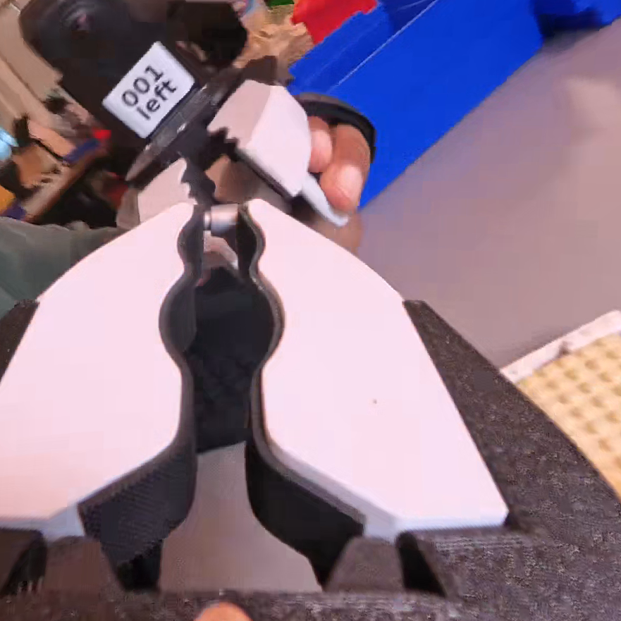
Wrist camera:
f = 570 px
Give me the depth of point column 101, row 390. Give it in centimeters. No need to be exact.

8 cm

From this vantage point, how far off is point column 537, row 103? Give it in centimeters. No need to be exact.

47 cm

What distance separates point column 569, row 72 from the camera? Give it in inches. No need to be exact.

19 in

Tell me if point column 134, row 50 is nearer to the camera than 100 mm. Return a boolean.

false

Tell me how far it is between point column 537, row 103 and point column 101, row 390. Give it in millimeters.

475 mm

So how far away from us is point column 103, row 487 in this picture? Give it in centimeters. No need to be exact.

7 cm

